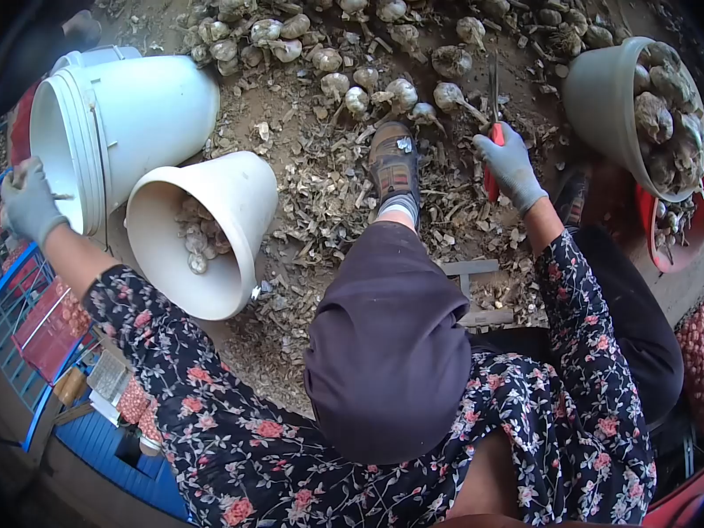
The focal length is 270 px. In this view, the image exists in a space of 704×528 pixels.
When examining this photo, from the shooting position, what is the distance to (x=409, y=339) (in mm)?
150

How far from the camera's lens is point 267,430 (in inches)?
7.92

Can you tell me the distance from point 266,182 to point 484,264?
1.695 ft

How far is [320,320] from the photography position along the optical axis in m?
0.20

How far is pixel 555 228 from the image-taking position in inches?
10.49

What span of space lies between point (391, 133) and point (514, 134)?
0.724 ft

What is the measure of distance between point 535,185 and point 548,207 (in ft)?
0.11

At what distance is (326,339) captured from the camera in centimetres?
17.5

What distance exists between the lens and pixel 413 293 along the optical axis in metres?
0.18

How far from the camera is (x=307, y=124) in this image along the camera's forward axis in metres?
0.47

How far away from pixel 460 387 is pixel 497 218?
47.4 centimetres

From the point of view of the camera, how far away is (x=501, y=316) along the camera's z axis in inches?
17.48

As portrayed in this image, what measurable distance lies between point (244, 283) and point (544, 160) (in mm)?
607

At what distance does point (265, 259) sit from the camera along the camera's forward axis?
0.73m

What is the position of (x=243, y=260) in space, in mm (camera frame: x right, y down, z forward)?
(-164, -7, 388)

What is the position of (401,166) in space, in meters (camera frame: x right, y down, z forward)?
(0.088, -0.174, 0.454)

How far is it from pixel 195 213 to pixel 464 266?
61.7 cm

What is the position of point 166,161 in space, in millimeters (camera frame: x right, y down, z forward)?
(-386, -217, 437)
